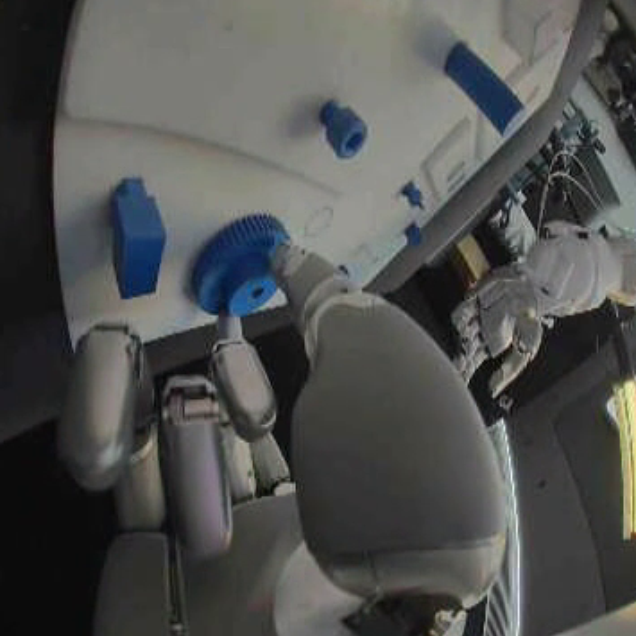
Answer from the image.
**Depth reading at the spot at pixel (x=147, y=242) (millimeters)? Just the number.**
57

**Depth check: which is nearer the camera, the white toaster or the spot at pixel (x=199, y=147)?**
Not in the image.

**Give the pixel coordinates of a blue block.**
(x=140, y=237)

**Find the gear and give the pixel.**
(x=240, y=266)

**Could you estimate how far the spot at pixel (x=386, y=189) is from the camera (millimeters)? Just the number.**
182

